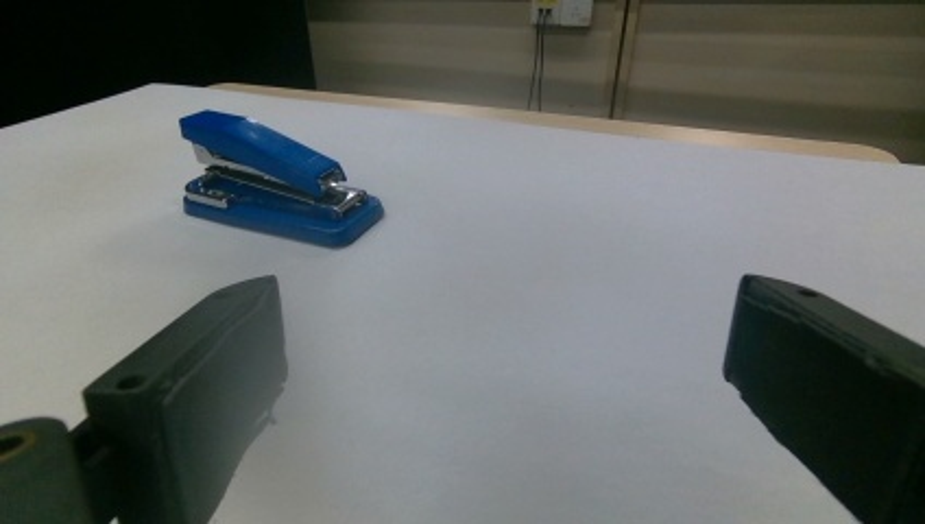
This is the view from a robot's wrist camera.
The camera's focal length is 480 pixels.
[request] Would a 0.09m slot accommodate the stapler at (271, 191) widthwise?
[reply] Yes.
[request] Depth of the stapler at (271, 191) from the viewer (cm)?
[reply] The stapler at (271, 191) sits about 28.5cm away.
